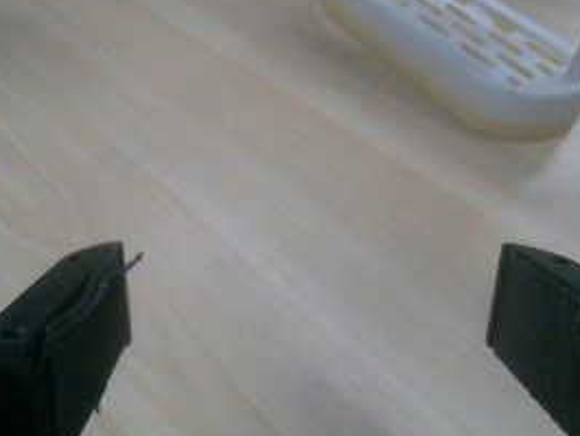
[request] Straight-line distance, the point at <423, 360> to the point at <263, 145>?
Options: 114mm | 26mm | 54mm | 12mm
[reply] 114mm
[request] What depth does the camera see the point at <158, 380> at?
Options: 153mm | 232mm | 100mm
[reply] 153mm
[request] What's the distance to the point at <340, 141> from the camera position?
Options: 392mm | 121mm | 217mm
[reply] 217mm
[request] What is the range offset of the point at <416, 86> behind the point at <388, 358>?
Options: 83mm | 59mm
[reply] 83mm
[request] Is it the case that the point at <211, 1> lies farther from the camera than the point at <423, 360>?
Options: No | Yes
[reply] Yes
